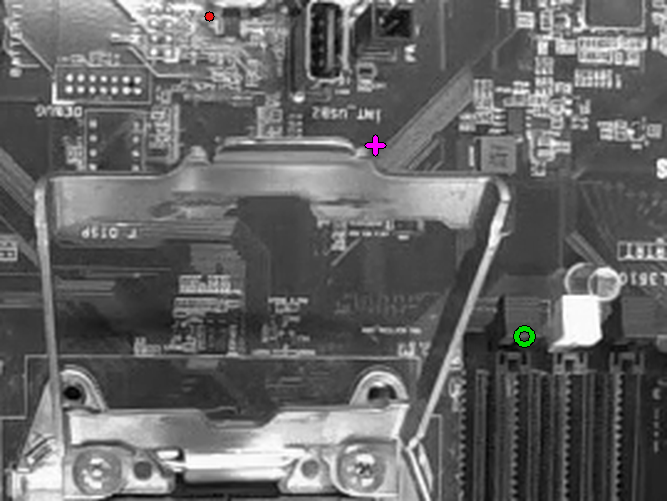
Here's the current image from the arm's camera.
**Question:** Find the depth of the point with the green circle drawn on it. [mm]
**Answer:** I'd estimate 172 mm.

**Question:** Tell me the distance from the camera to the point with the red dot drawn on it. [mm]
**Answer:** Roughly 178 mm.

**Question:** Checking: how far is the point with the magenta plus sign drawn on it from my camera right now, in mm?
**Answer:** The camera is 184 mm from the point with the magenta plus sign drawn on it.

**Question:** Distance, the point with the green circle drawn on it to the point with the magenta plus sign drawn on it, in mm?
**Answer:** Straight line: 43 mm.

